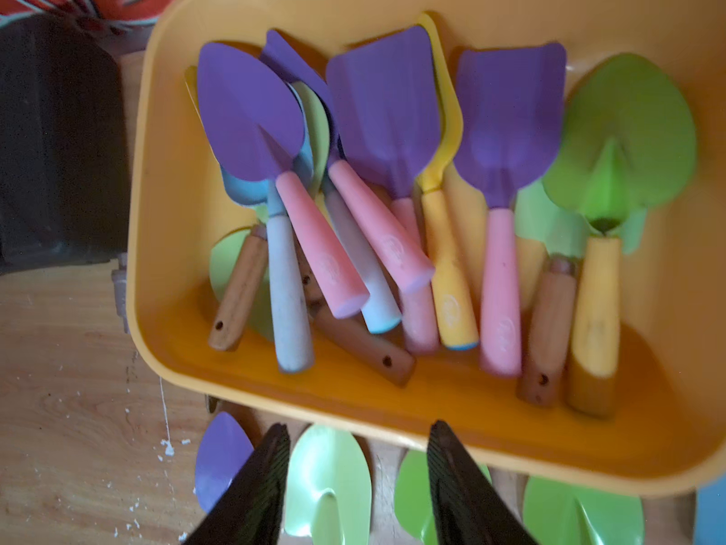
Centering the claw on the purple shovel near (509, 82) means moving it 9.4 centimetres to the right and 9.9 centimetres up.
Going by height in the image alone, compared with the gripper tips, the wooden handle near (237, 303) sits higher.
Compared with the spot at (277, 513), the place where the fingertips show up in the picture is higher.
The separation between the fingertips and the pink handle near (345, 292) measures 9.0 centimetres.
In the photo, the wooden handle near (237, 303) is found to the left of the gripper.
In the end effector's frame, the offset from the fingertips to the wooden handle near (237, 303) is 9.0 centimetres to the left, 3.3 centimetres down and 12.3 centimetres forward.
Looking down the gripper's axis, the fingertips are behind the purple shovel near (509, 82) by 16.1 centimetres.
